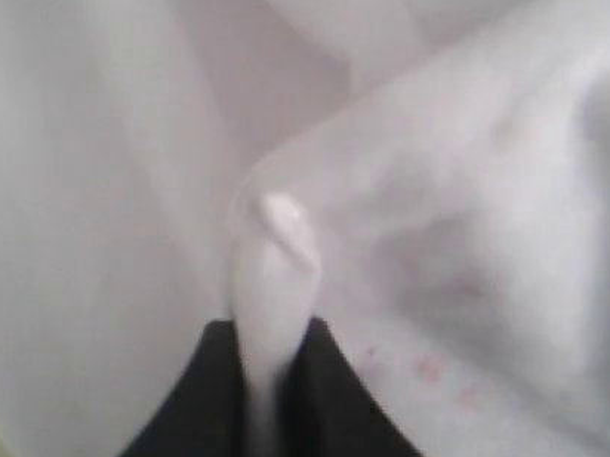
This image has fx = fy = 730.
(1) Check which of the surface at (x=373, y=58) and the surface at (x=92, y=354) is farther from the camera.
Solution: the surface at (x=92, y=354)
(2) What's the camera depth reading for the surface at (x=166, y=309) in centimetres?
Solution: 18.5 centimetres
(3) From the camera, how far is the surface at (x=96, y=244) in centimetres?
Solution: 19.1 centimetres
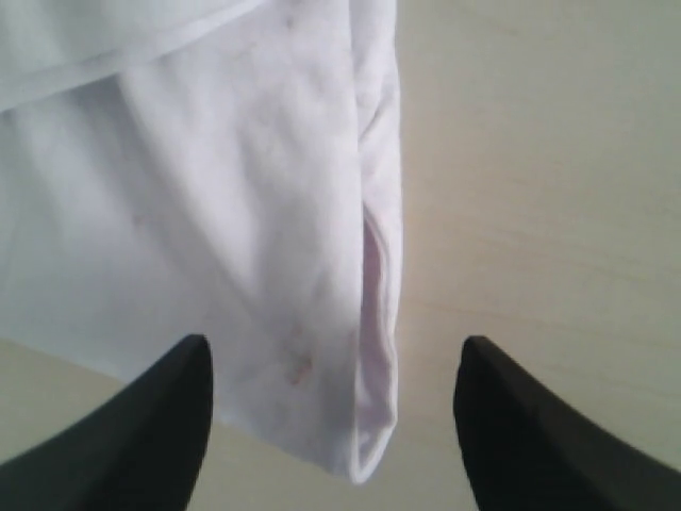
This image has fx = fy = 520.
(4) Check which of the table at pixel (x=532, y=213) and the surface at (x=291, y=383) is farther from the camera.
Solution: the surface at (x=291, y=383)
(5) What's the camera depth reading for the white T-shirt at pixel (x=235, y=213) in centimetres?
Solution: 15.0 centimetres
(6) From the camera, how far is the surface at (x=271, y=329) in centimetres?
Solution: 15.4 centimetres
